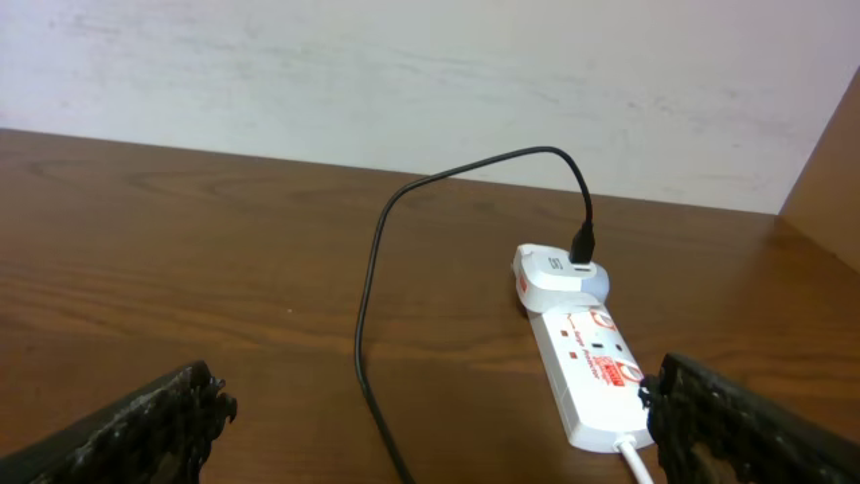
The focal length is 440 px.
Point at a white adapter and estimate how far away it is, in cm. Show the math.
Position in the image: (562, 288)
Edges: (550, 247), (620, 450)
Size in the image = √((620 − 550)² + (450 − 247)²) = 215 px
True size ≈ 15.7 cm
Depth = focal length × true size / size in the image = 440 × 15.7 / 215 = 32.1 cm
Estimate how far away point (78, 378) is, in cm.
27.2
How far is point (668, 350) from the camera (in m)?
0.37
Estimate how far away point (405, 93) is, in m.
0.56
